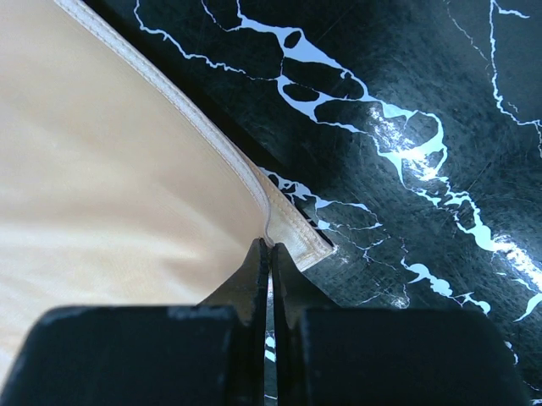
(1) What is the true 3D distance from the spot at 390,65 to the napkin at 110,187? (Unit: m)
Solution: Just about 0.142 m.
(2) Looking at this photo, is the spot at 418,111 farther from the camera than the napkin at 110,187? Write 1 for yes and 0 for no.
Solution: 0
(3) depth check: the spot at 509,167 vs the spot at 399,258, which is farther
Solution: I'd go with the spot at 399,258.
(4) Checking: how far is the spot at 518,354 from my camera right now? (Unit: m)
Solution: I'd say 0.186 m.
(5) I'd like the distance from the camera to the spot at 390,65. (Unit: m)
Solution: Depth: 0.125 m.
